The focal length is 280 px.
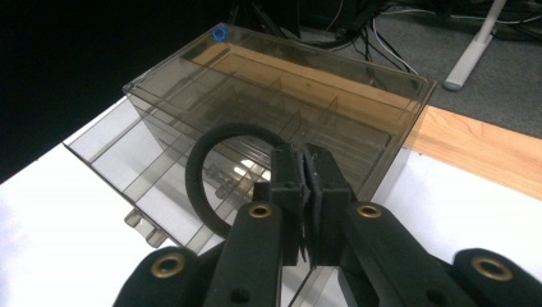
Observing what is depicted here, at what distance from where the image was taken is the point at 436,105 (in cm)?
117.6

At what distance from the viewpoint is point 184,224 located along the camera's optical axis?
277mm

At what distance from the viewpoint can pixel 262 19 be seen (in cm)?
138.5

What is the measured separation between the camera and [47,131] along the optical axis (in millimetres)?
915

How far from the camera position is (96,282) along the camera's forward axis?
254 mm

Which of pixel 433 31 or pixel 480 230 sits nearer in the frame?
pixel 480 230

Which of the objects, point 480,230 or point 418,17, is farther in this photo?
point 418,17

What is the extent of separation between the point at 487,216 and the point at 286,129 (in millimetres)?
189

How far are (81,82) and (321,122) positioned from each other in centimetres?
101.9

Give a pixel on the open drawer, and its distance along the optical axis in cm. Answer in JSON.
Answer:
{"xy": [137, 164], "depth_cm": 25.4}

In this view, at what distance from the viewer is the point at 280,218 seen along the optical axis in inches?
2.78

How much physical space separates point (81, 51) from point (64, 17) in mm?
105

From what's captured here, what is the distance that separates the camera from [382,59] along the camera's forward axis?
141.3cm

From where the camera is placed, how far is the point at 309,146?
0.389 feet

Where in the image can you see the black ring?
(214,182)

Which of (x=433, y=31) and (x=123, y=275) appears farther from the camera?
(x=433, y=31)

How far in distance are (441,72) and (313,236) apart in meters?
1.496

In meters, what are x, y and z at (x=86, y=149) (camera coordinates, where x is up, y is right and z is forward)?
(0.004, -0.158, 0.237)

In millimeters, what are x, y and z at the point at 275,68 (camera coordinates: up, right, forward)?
(87, 5, 284)
